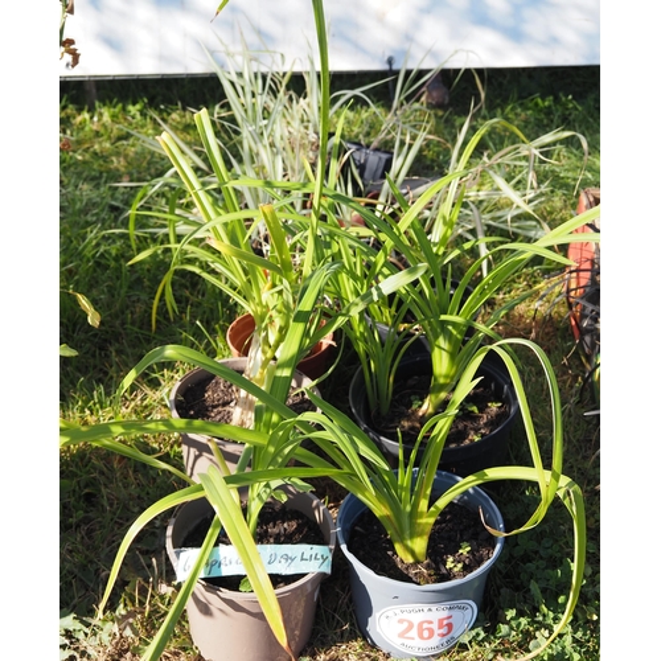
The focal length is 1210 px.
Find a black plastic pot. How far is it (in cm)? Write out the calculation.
Location: (451, 454)
Endpoints: (349, 403), (510, 427)
Span in the image = √((510 − 349)² + (427 − 403)²) = 163 px
True span ≈ 18.9 cm
Depth = focal length × true span / span in the image = 1210 × 18.9 / 163 = 140.3 cm
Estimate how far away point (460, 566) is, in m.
1.260
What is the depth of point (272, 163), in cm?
170.4
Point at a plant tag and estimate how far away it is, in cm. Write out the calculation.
Location: (269, 555)
Endpoints: (177, 563), (329, 558)
Span in the image = √((329 − 177)² + (563 − 558)²) = 152 px
True span ≈ 15.2 cm
Depth = focal length × true span / span in the image = 1210 × 15.2 / 152 = 121.0 cm
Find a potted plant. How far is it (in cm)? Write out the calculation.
Location: (438, 300)
Endpoints: (374, 438), (517, 131)
Span in the image = √((517 − 374)² + (438 − 131)²) = 339 px
True span ≈ 38.5 cm
Depth = focal length × true span / span in the image = 1210 × 38.5 / 339 = 137.4 cm
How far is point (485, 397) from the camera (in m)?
1.486
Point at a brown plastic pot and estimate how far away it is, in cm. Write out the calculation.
Location: (201, 442)
Endpoints: (184, 467), (296, 370)
Span in the image = √((296 − 184)² + (467 − 370)²) = 148 px
True span ≈ 16.8 cm
Depth = focal length × true span / span in the image = 1210 × 16.8 / 148 = 137.4 cm
